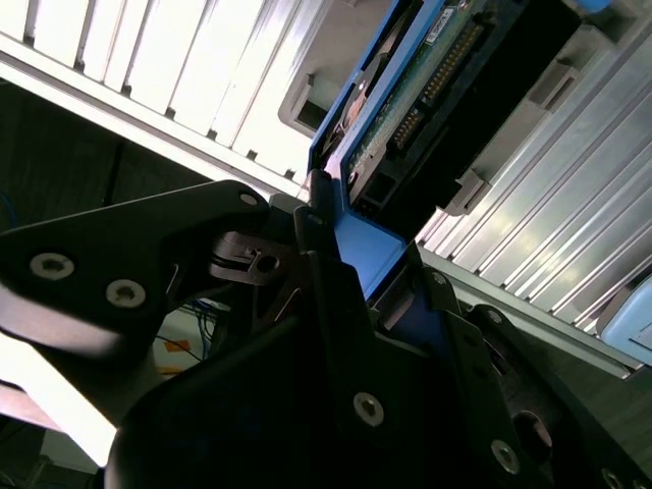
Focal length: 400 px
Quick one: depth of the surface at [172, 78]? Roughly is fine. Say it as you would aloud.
Thirty-four centimetres.
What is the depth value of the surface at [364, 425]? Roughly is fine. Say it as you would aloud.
Six centimetres.
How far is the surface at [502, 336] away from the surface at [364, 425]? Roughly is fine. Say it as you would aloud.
Seven centimetres.
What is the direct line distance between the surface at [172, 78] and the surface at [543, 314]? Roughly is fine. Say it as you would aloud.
Forty-eight centimetres.
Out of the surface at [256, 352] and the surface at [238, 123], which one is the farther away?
The surface at [238, 123].
